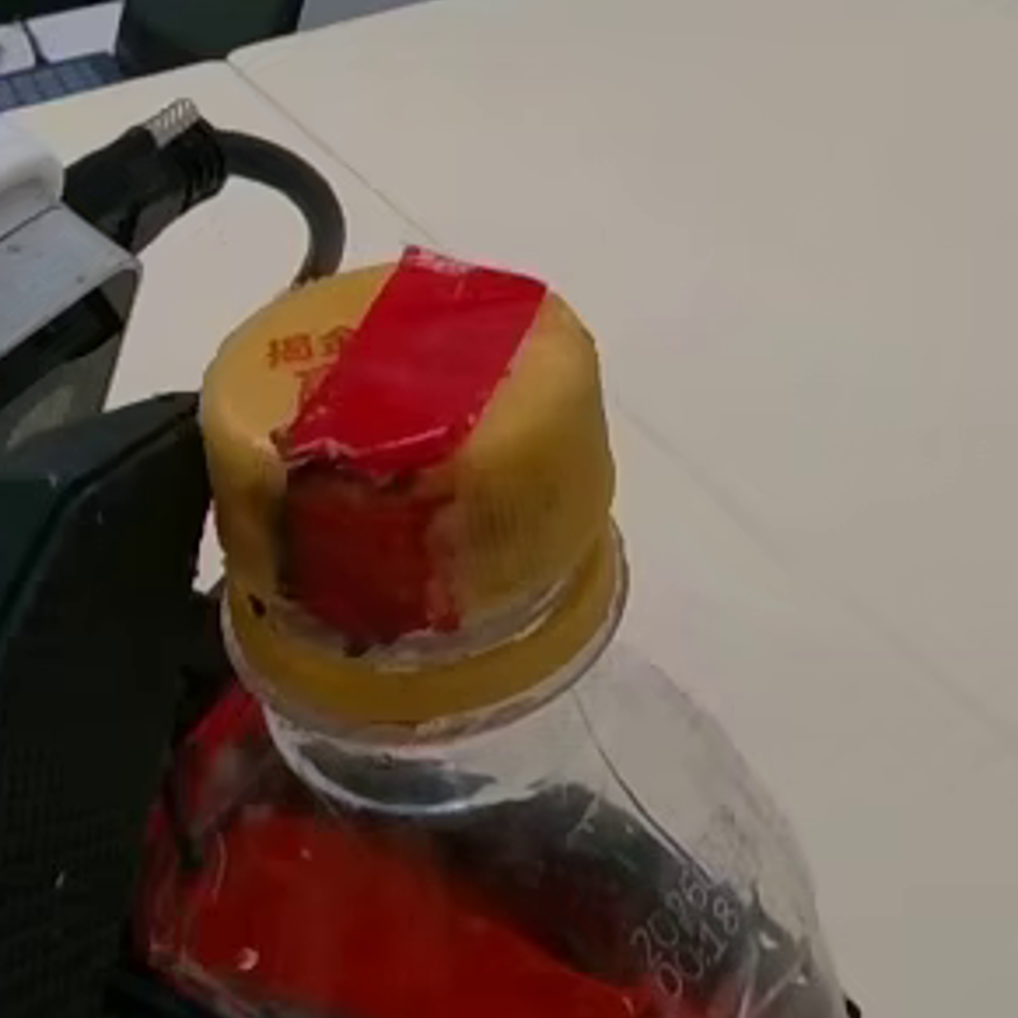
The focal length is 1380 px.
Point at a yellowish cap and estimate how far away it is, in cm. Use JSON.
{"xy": [491, 529], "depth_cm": 8.7}
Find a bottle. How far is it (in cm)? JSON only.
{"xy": [470, 862], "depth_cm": 10.6}
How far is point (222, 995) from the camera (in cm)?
11.2
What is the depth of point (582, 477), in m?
0.092
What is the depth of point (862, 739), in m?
0.331
